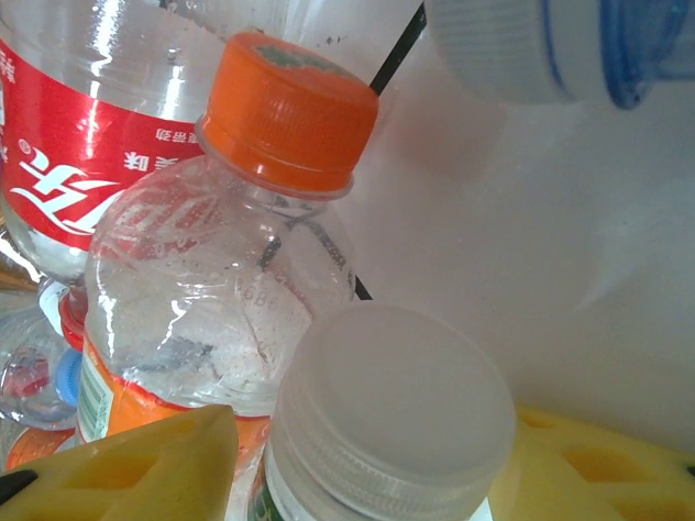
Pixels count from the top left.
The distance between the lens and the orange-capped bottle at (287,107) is 0.077 m.
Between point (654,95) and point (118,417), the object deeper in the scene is point (118,417).
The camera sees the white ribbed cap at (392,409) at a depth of 0.064 m.
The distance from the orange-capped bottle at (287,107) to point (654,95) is 0.059 m.
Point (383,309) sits 0.081 m from the camera.
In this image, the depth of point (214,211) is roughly 0.090 m.
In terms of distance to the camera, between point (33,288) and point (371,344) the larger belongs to point (33,288).
